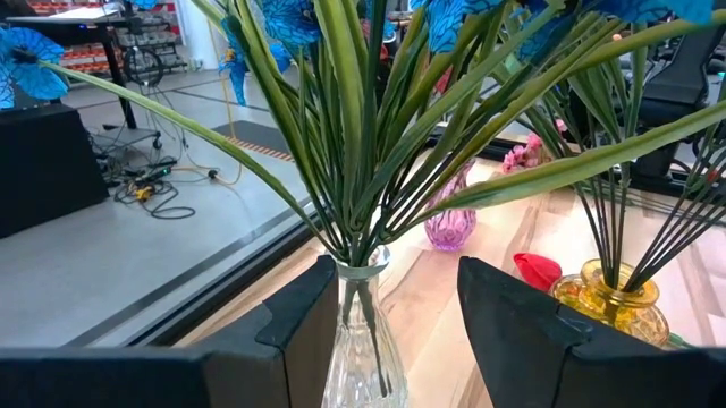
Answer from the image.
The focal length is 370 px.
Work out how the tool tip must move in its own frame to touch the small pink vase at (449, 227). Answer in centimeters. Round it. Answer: Right by 8 cm; down by 11 cm; forward by 29 cm
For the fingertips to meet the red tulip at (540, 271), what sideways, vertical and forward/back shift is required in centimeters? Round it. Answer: Right by 16 cm; down by 13 cm; forward by 23 cm
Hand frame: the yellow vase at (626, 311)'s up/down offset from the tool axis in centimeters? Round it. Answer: Down by 9 cm
